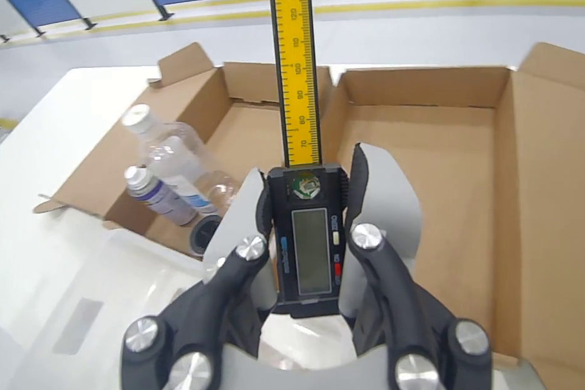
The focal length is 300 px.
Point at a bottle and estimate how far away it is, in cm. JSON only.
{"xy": [176, 155], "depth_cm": 31.9}
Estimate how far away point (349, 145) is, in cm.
42.9
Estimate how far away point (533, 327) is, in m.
0.21
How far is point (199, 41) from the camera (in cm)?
258.0
